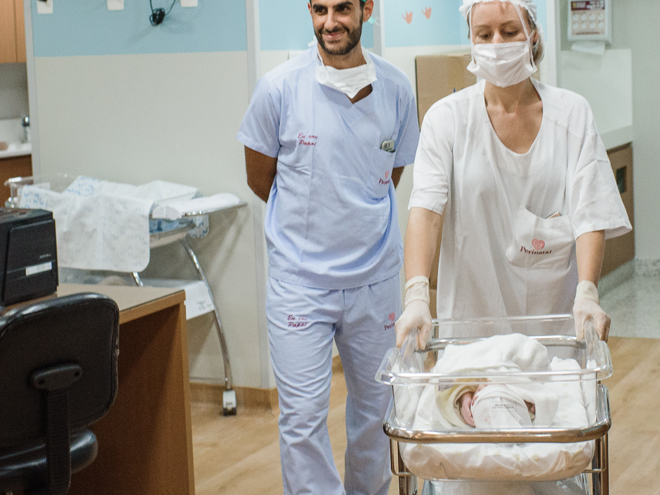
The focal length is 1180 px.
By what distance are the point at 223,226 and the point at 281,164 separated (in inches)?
66.7

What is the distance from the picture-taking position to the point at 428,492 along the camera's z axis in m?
2.11

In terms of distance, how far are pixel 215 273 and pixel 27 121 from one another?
3633 mm

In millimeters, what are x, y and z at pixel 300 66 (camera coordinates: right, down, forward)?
(-80, -489, 3171)

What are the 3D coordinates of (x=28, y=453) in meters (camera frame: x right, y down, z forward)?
(-0.71, 0.48, 2.82)

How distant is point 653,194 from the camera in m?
7.31

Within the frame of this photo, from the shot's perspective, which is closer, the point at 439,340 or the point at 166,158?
the point at 439,340

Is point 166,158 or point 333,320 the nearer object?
point 333,320

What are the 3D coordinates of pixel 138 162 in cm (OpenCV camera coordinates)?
(-81, -36, 500)

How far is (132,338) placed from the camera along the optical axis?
11.6ft

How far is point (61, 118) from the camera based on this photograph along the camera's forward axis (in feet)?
16.8

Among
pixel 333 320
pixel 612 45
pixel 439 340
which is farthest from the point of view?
pixel 612 45

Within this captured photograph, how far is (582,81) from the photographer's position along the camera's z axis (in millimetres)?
7215

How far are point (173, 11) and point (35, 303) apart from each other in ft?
7.37

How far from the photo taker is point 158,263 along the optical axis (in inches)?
198

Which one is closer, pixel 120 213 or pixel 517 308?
pixel 517 308

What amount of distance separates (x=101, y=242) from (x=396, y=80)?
1.68 m

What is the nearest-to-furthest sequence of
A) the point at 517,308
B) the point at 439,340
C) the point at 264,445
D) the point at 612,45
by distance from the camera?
the point at 439,340 → the point at 517,308 → the point at 264,445 → the point at 612,45

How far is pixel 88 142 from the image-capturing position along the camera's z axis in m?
5.09

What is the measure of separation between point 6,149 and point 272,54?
10.2 ft

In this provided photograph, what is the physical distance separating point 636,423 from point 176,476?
186 centimetres

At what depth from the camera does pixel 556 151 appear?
96.8 inches

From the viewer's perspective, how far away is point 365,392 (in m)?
3.22
